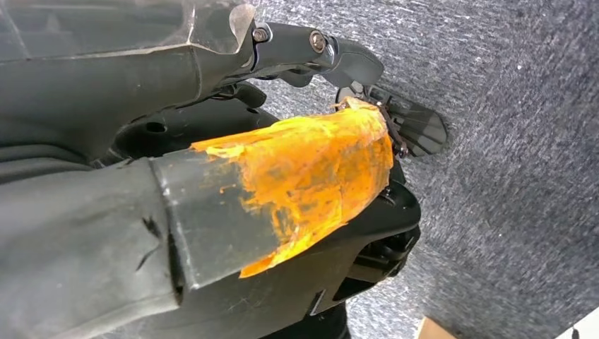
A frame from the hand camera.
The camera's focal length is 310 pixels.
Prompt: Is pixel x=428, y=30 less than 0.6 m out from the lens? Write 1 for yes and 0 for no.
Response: 1

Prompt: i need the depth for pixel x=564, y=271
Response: 0.479 m

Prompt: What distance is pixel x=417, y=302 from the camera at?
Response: 0.646 m

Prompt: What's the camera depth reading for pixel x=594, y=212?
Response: 0.437 m

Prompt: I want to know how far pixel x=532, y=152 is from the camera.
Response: 0.454 m

